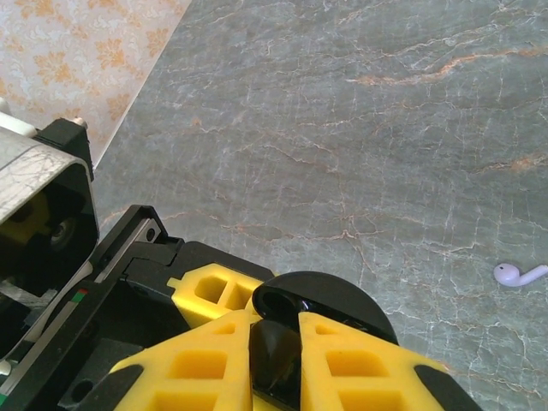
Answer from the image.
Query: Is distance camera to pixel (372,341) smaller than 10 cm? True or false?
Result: true
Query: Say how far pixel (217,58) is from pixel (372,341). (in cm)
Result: It's about 48.8 cm.
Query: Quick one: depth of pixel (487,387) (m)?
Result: Somewhere near 0.233 m.
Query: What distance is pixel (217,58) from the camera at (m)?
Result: Its depth is about 0.484 m.
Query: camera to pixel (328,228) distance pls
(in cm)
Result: 32.6 cm, roughly.
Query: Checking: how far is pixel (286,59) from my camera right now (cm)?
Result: Around 41.5 cm.
